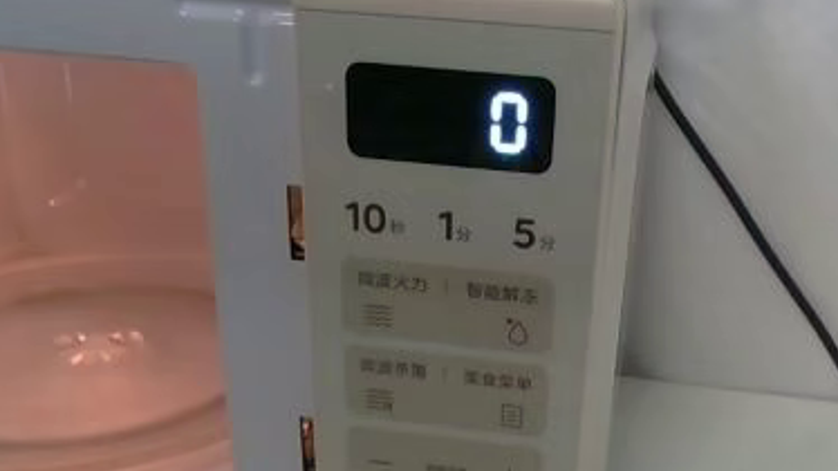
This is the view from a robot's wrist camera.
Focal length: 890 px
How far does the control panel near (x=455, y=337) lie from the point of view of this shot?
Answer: 24.9 cm.
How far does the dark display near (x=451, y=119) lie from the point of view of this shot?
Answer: 22.4 cm.
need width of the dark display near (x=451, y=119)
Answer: 2.4 cm.
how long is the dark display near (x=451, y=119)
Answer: 5.4 cm.
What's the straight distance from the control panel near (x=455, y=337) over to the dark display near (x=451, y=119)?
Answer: 6.1 cm.
